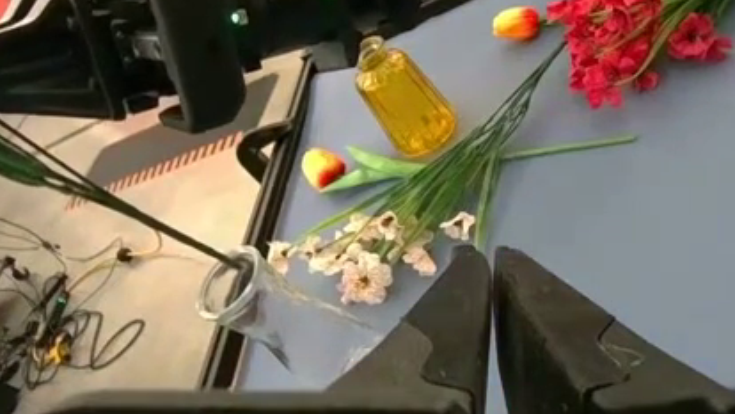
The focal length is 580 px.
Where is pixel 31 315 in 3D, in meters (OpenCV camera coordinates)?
(-1.506, 0.482, 2.825)

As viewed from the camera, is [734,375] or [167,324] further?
[167,324]

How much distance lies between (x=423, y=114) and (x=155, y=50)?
306 millimetres

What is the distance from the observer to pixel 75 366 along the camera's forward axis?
2.397 metres

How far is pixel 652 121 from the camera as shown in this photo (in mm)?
398

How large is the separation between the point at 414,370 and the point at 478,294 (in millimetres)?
24

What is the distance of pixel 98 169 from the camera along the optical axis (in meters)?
3.591

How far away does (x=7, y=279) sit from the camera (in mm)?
3139

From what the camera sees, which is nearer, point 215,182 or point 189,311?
point 189,311

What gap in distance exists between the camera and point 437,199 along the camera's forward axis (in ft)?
1.494

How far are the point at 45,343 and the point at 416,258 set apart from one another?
261.7 centimetres

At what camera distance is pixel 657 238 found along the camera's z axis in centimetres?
34.5

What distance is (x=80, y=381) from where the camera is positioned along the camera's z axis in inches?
91.26

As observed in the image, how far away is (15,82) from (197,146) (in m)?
2.861

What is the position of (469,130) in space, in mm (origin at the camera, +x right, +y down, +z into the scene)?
(94, -70, 513)

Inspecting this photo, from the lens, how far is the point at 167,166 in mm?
3077

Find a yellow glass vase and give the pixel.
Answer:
(403, 100)

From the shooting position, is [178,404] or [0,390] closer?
[178,404]
